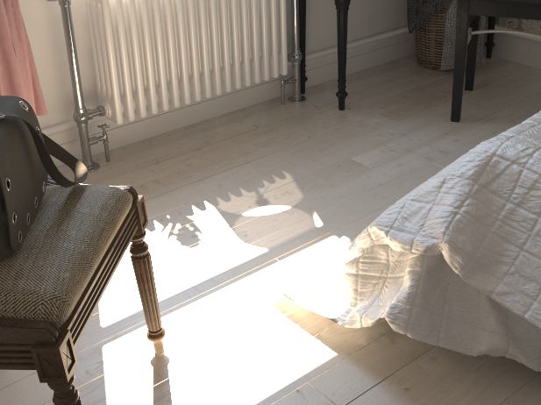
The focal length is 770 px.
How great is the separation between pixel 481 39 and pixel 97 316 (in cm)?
225

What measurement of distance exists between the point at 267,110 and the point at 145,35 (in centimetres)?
74

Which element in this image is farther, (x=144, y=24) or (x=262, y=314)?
(x=144, y=24)

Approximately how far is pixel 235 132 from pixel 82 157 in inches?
23.8

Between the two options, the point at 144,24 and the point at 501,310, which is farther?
the point at 144,24

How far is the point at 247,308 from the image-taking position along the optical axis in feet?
6.79

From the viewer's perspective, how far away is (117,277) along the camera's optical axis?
2.22 metres

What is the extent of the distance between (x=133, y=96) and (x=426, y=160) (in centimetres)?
109

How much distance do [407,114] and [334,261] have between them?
48.2 inches

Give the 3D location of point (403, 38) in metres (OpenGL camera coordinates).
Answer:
(0.66, 0.82, -3.78)

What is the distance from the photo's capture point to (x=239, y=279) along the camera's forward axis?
2.19m

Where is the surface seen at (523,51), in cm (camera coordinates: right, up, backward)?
(123, 73, -364)

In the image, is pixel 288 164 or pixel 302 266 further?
pixel 288 164

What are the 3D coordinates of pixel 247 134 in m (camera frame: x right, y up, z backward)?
(-0.09, 0.27, -3.05)

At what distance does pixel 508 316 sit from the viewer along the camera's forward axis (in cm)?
173

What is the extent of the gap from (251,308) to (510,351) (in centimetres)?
68

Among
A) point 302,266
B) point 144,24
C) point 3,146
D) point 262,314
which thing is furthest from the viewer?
point 144,24

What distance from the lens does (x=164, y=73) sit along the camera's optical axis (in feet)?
9.18

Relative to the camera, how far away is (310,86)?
11.5 ft

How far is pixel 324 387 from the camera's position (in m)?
1.80

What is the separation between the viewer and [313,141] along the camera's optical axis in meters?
2.97

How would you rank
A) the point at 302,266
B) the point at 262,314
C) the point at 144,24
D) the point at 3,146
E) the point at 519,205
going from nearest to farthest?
the point at 3,146 < the point at 519,205 < the point at 262,314 < the point at 302,266 < the point at 144,24

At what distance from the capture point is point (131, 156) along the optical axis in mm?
2906
